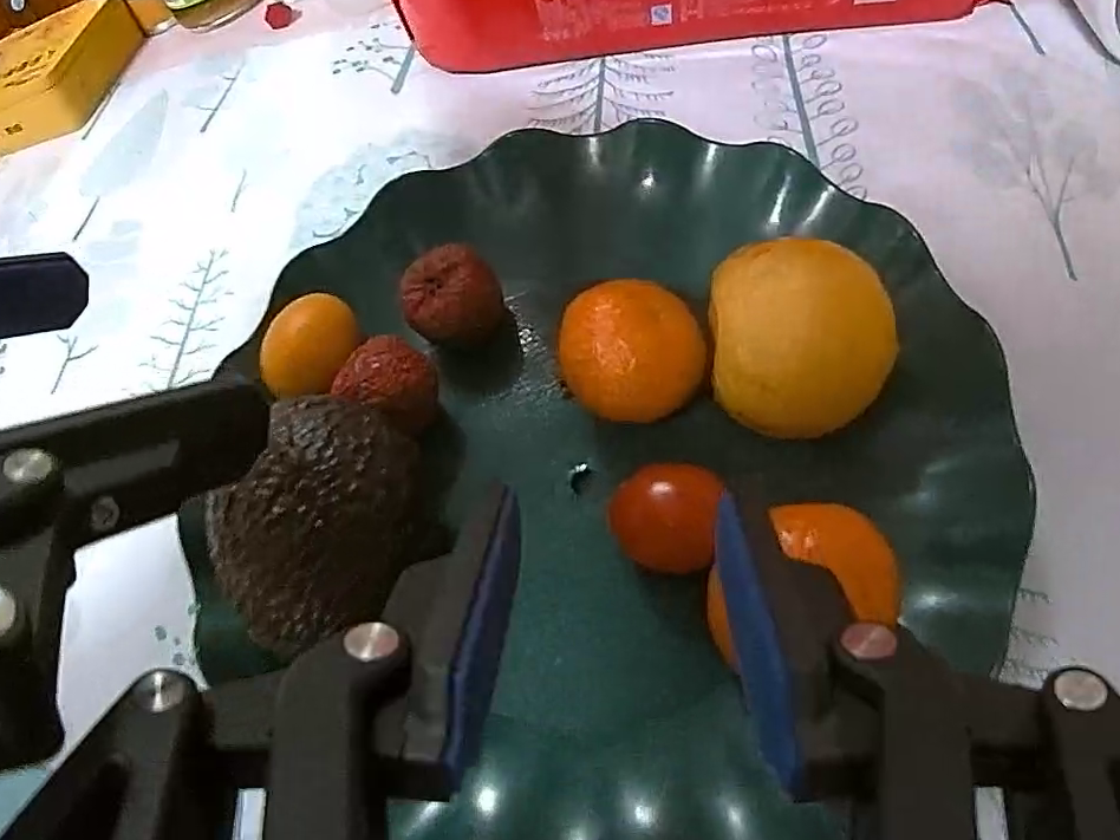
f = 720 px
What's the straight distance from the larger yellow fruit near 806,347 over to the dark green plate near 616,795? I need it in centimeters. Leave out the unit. 12.1
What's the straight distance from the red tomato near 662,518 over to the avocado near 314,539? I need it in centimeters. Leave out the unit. 8.2
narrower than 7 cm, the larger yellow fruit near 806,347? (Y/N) Y
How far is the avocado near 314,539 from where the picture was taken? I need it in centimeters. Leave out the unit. 14.7
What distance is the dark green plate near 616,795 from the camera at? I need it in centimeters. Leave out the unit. 14.9
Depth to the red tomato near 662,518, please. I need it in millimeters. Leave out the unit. 169
